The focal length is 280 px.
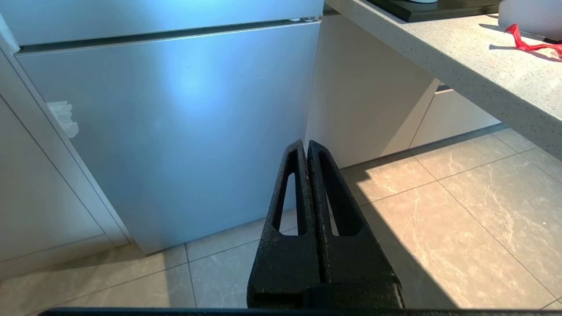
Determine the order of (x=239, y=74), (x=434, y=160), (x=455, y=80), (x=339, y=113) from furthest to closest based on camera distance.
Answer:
(x=434, y=160), (x=339, y=113), (x=239, y=74), (x=455, y=80)

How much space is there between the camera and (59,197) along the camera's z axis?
0.836 m

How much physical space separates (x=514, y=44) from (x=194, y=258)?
1.077 meters

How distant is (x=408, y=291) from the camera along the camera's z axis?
0.999 metres

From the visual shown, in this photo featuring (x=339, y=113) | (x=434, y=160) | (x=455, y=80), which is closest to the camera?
(x=455, y=80)

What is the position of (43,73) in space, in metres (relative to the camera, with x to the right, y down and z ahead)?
(-0.445, -0.152, 0.538)

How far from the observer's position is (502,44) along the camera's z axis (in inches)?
19.33

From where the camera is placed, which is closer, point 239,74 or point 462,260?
point 239,74

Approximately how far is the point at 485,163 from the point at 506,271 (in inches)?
23.64

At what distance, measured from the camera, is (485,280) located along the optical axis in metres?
1.041

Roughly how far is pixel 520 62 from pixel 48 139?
98.5 cm

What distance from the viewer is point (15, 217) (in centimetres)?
82.5

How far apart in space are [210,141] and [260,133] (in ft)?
0.478

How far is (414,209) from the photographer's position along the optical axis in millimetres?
1247

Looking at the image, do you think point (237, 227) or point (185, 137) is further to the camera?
point (237, 227)

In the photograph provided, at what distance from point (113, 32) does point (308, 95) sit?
1.608 ft

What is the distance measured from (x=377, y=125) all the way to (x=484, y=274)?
26.87 inches

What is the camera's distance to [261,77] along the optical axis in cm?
71.9

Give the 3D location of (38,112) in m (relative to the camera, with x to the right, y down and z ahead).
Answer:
(-0.557, -0.097, 0.660)

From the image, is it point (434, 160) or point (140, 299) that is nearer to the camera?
point (140, 299)

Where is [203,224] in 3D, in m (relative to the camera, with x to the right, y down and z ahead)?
(-0.282, 0.250, 1.036)

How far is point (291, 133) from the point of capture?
2.923 ft

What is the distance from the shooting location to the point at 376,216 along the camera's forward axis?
1218mm
